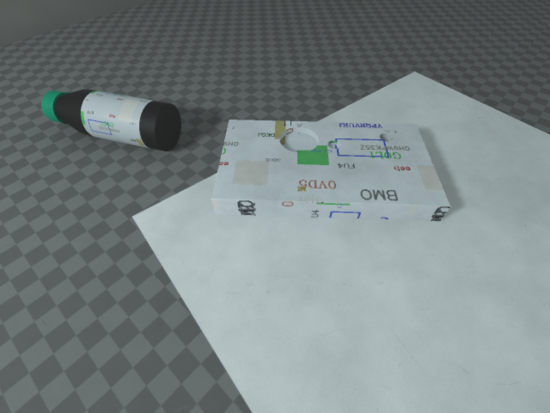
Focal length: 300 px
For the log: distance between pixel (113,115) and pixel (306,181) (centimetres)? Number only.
17.7
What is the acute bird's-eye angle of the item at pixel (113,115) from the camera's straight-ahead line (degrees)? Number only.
74
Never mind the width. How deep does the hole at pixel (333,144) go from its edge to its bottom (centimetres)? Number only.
0.4
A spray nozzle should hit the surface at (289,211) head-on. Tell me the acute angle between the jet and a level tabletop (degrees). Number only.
0
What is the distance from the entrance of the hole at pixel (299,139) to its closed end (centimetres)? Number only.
0.6
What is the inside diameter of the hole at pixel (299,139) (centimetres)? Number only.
3.5
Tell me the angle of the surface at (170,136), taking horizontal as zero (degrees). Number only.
90
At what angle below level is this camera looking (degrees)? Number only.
51
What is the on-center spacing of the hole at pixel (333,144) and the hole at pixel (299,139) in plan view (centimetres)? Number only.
3.1
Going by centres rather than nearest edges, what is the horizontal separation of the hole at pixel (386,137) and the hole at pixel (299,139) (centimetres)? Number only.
7.9
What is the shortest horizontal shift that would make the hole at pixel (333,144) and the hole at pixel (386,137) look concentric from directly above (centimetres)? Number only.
5.0
